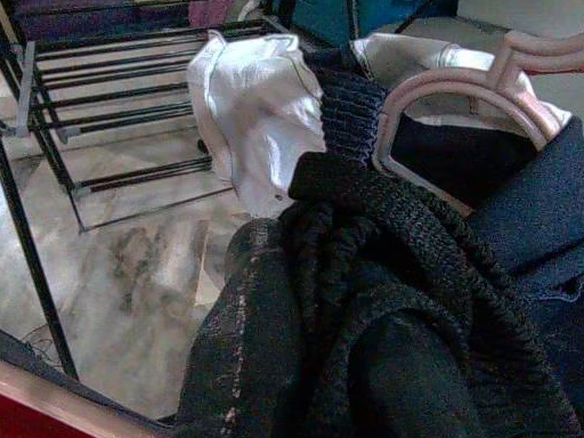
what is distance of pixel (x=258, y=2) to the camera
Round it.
107 cm
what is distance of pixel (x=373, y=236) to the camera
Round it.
8 cm
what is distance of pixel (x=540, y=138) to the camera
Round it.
17 cm
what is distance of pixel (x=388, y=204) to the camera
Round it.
8 cm
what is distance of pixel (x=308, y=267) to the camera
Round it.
7 cm
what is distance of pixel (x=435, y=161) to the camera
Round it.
21 cm
